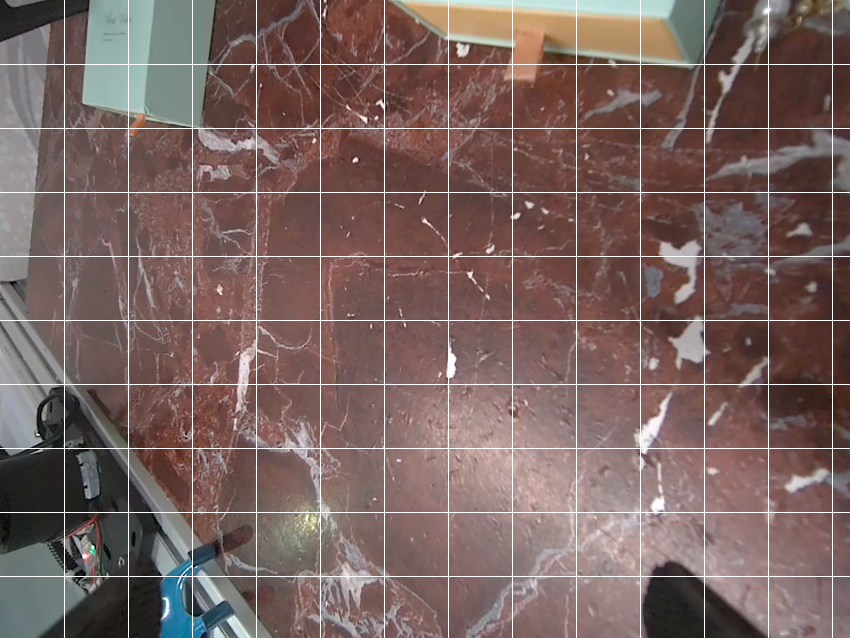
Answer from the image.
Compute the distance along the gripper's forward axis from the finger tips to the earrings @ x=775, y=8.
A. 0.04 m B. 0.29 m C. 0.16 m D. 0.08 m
D. 0.08 m

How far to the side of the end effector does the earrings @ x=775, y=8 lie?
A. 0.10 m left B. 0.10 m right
B. 0.10 m right

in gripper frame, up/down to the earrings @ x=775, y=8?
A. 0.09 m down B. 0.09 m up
B. 0.09 m up

